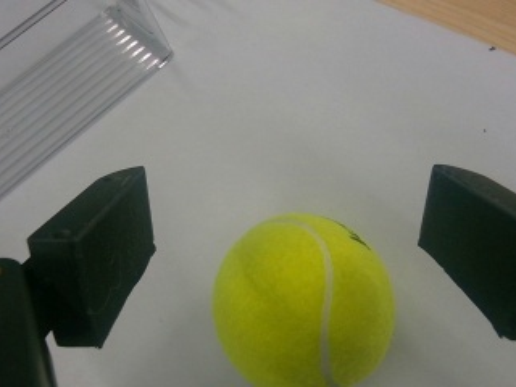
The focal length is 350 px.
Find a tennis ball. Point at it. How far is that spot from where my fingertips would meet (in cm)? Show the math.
Where the fingertips would meet: at (289, 213), depth: about 11.2 cm
Tennis ball: at (303, 295), depth: about 10.6 cm
Forward = object depth - fingertip depth = 10.6 - 11.2 = -0.6 cm
Right of the fingertips: about 0.4 cm
Down from the fingertips: about 2.5 cm
Straight-line distance = sqrt(forward^2 + right^2 + down^2) = sqrt((-0.6)^2 + 0.4^2 + 2.5^2) = 2.6 cm
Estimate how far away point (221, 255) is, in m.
0.18
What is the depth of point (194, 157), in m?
0.21
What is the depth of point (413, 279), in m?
0.16
